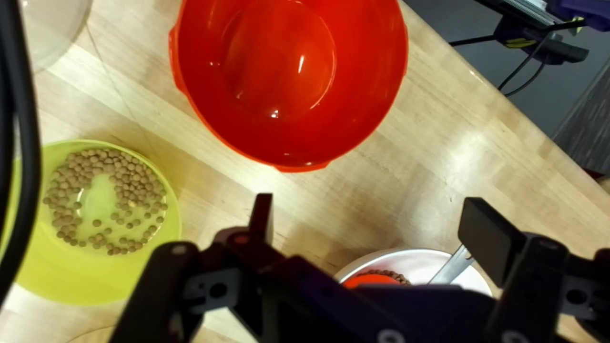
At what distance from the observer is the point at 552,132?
5.022 ft

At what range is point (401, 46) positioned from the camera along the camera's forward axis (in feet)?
0.716

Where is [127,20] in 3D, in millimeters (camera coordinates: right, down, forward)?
(-127, -108, 249)

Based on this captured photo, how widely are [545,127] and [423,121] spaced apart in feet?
5.000

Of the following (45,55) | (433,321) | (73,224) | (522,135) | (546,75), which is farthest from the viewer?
(546,75)

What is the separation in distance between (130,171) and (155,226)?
5.0cm

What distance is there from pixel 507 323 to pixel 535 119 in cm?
171.9

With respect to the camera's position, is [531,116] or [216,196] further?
[531,116]

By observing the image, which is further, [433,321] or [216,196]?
[216,196]

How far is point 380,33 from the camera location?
0.230 m

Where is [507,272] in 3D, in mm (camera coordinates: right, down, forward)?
(74, 37, 127)

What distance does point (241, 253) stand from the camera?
10.7 centimetres

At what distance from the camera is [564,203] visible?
379 millimetres

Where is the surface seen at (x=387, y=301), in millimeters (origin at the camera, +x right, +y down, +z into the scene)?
(21, 33, 88)

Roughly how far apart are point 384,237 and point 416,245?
38mm

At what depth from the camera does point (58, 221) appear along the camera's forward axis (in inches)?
10.60

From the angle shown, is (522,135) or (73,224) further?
(522,135)

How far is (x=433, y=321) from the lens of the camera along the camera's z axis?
0.084m

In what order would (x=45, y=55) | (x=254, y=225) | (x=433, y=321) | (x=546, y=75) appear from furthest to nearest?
(x=546, y=75), (x=45, y=55), (x=254, y=225), (x=433, y=321)

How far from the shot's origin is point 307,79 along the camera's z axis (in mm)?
285

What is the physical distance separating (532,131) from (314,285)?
35.2 cm

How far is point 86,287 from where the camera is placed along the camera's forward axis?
0.260m

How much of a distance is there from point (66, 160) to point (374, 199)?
25.4 centimetres
